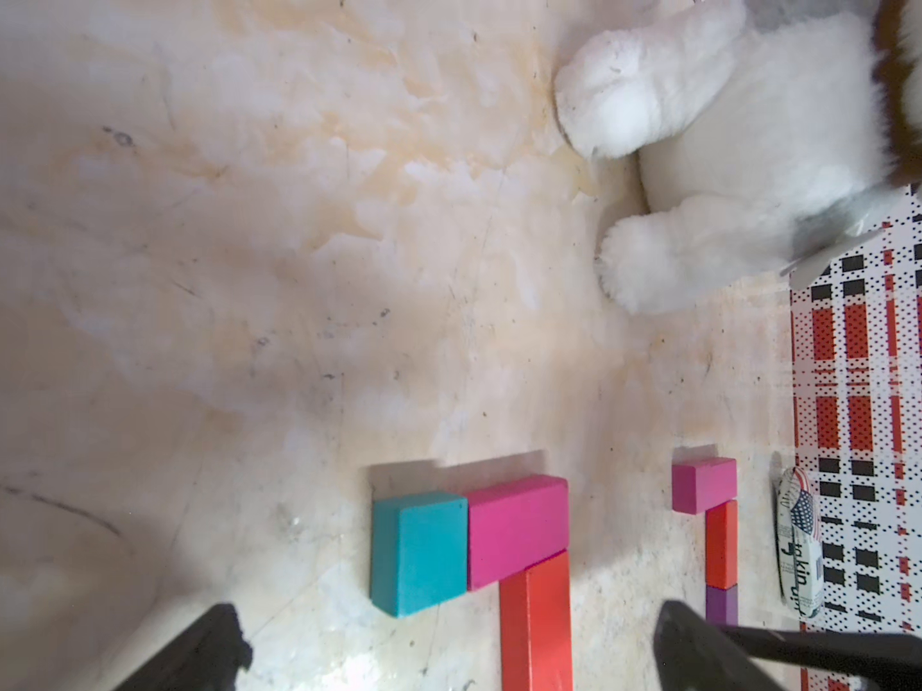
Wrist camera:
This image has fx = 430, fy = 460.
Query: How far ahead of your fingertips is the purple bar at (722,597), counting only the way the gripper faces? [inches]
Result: 6.2 in.
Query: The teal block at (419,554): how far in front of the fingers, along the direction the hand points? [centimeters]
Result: 3.3 cm.
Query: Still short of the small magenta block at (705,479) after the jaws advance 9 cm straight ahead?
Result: Yep.
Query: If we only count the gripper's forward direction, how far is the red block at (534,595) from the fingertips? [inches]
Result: 2.1 in.
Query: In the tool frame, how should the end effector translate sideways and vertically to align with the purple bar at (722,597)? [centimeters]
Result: Right 20.9 cm, then down 19.2 cm.
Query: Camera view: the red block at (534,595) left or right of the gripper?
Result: Right.
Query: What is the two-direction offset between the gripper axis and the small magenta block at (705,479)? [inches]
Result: Right 7.0 in, then down 4.0 in.
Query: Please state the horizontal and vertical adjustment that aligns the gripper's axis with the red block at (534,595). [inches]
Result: Right 1.4 in, then down 2.3 in.
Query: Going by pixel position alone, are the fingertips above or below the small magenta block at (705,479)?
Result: Below.
